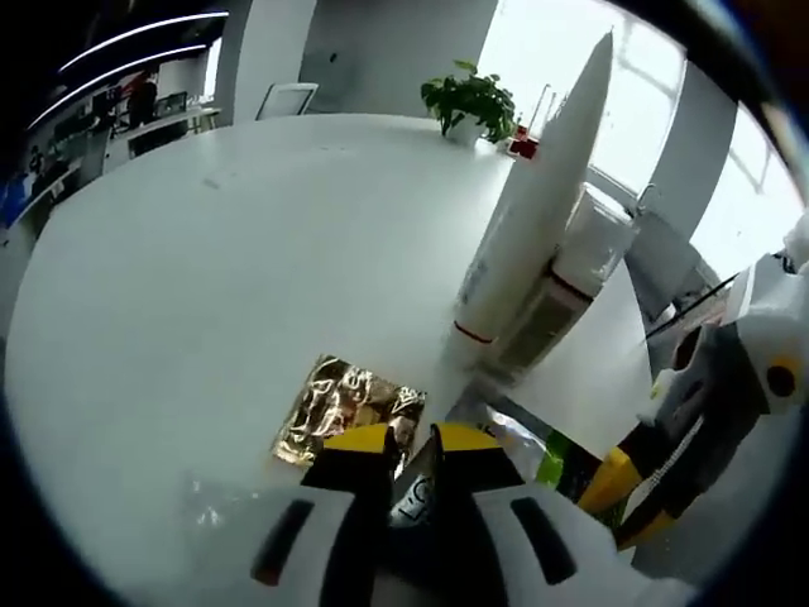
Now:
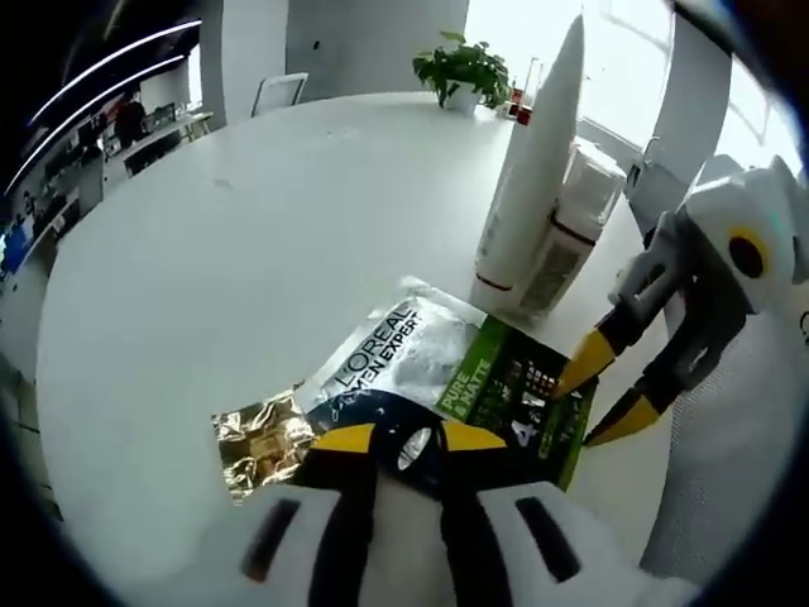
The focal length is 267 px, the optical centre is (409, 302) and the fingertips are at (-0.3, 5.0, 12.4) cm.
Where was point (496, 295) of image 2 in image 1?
[473, 346]
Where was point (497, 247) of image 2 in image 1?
[480, 295]
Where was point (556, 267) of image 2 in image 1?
[545, 323]
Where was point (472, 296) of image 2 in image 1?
[447, 344]
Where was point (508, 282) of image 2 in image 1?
[489, 334]
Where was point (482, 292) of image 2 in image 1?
[458, 342]
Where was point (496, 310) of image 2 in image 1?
[472, 363]
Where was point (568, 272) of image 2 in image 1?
[557, 330]
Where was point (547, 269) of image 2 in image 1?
[535, 325]
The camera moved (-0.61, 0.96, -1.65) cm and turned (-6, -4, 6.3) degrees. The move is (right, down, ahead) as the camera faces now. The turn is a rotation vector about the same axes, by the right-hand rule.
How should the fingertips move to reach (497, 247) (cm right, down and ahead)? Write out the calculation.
In image 1: (480, 295)
Lens distortion: too large to triangulate
Depth by eye ≈ 13.4 cm
Right of the camera ≈ 4.6 cm
Down from the camera ≈ -2.9 cm
Offset = (right, down, depth) − fingertips = (4.6, -2.9, 13.4) − (-0.3, 5.0, 12.4) = (4.9, -7.9, 1.0) cm
Between the fingers? no
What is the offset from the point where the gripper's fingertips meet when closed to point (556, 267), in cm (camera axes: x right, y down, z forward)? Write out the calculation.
In image 1: (545, 323)
Lens distortion: too large to triangulate
Depth by eye ≈ 13.1 cm
Right of the camera ≈ 8.1 cm
Down from the camera ≈ -1.9 cm
Offset = (right, down, depth) − fingertips = (8.1, -1.9, 13.1) − (-0.3, 5.0, 12.4) = (8.4, -6.9, 0.7) cm
Between the fingers? no
